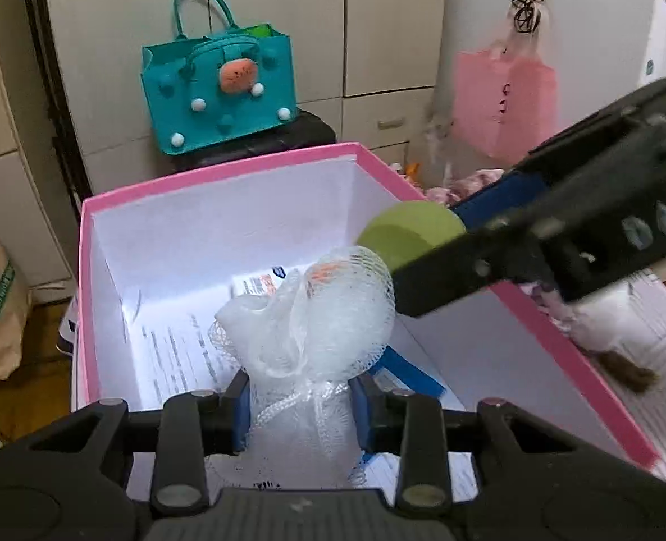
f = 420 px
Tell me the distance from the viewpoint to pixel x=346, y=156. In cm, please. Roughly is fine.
30
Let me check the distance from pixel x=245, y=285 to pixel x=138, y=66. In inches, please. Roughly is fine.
28
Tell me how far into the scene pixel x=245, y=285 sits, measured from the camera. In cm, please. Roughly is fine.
30
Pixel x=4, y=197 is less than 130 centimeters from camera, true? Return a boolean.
true
